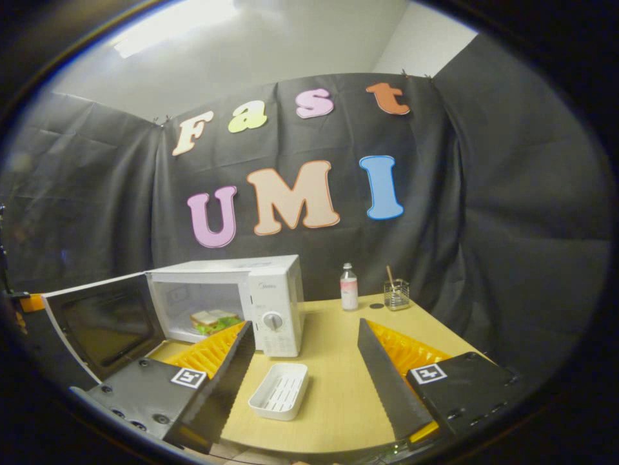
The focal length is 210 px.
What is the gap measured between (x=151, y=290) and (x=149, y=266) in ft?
2.259

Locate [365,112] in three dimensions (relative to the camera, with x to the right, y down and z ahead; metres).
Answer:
(0.278, -0.667, 0.828)

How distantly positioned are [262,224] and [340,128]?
0.620m

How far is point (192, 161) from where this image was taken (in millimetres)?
946

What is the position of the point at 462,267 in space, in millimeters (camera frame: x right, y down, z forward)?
(705, 177, 749)

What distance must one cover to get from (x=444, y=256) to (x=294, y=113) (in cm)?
104.1

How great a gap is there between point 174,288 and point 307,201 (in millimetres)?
636

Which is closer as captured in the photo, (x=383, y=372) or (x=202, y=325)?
(x=383, y=372)

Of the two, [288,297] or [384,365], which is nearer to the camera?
[384,365]

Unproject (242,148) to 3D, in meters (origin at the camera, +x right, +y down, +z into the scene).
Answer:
(-0.323, -0.469, 0.904)

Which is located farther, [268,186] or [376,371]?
[268,186]

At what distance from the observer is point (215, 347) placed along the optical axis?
99 millimetres

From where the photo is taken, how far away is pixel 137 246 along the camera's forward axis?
2.791 feet

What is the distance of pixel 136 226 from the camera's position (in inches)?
33.84

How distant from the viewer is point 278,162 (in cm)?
87.9

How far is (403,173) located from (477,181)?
353 millimetres

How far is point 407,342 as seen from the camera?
3.96 inches

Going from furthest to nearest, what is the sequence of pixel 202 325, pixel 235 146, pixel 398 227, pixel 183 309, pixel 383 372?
pixel 235 146
pixel 398 227
pixel 183 309
pixel 202 325
pixel 383 372

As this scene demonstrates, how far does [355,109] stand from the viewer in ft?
2.741

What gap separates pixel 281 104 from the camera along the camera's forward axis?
35.13 inches

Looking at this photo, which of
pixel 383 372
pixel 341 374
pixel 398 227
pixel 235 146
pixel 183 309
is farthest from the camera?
pixel 235 146

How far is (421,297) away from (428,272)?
0.132m

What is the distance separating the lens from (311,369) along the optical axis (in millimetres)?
353
